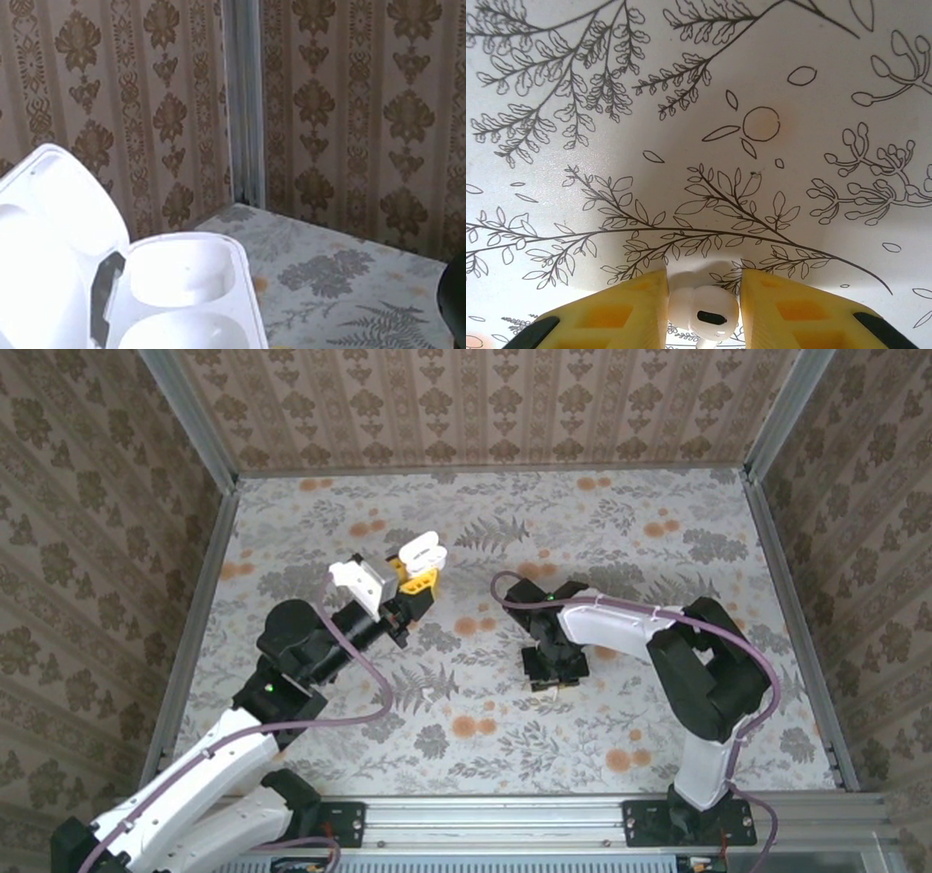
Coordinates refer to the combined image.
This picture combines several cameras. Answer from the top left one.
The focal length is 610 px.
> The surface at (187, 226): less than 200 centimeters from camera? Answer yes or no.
Yes
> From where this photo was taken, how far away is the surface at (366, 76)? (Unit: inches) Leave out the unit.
32.6
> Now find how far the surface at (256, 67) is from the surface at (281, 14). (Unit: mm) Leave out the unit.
91
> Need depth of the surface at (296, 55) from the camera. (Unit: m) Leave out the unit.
0.886
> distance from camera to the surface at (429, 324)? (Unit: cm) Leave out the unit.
66.5
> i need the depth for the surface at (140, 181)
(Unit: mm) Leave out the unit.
840
